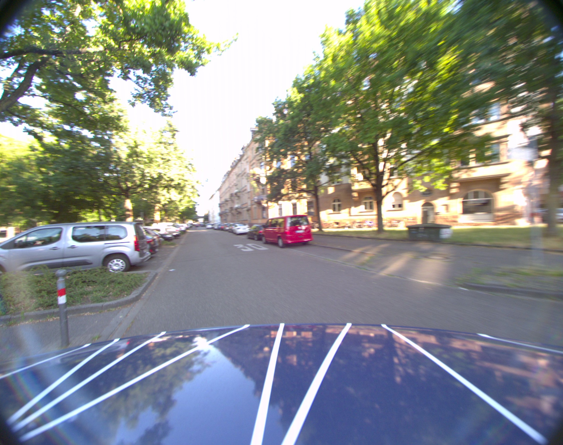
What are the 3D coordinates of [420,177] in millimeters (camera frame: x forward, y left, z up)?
(21120, -14705, 5023)

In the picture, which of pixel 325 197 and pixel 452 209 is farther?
pixel 325 197

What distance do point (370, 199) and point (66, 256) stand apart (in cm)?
2507

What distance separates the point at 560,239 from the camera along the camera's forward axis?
27.6 ft

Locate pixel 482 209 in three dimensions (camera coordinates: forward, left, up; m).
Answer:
(22.87, -23.16, 1.73)

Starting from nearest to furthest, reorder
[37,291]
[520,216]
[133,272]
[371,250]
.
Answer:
[37,291] → [133,272] → [371,250] → [520,216]

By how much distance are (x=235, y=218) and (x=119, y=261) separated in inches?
1997

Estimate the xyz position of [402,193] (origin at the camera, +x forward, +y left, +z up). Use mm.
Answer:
(22079, -13401, 3504)

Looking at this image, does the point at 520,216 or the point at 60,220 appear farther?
the point at 60,220

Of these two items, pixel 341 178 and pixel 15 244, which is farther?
pixel 341 178

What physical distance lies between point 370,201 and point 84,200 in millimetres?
33065

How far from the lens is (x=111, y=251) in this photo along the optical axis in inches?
255

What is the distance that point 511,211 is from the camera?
1775cm

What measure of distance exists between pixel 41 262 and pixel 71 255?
68 cm

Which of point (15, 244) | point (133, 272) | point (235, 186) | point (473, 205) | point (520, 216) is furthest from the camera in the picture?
point (235, 186)

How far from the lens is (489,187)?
18380 millimetres

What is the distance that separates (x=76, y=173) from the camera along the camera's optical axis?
11.1 meters

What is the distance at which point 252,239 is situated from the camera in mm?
19833

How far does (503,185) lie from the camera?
1759cm

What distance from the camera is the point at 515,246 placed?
284 inches

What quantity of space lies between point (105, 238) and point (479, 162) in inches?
669

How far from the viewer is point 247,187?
40.6 meters

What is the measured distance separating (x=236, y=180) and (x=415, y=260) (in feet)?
163
